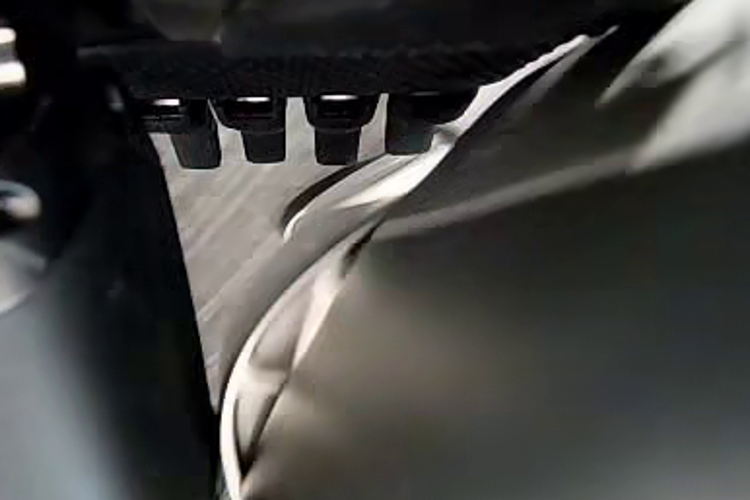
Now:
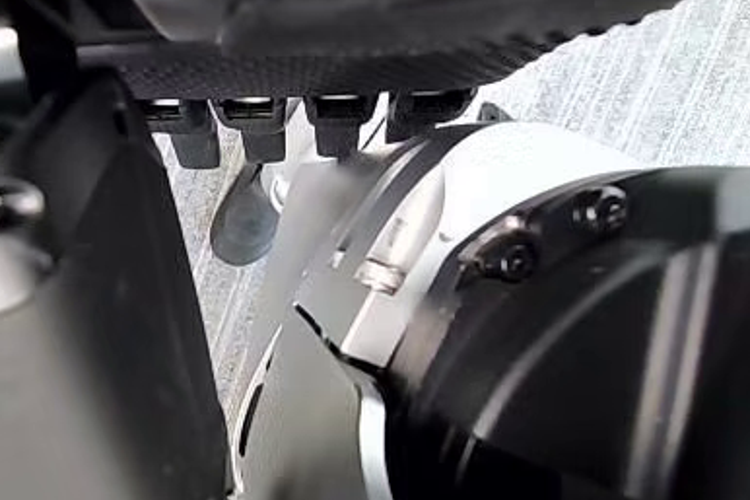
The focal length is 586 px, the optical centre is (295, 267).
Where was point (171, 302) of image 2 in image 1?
on the gripper
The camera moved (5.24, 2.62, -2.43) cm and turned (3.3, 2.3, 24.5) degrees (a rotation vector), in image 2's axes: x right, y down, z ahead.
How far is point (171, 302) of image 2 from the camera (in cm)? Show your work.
In image 1: it moves with the camera, so can't triangulate
Depth ≈ 6.7 cm
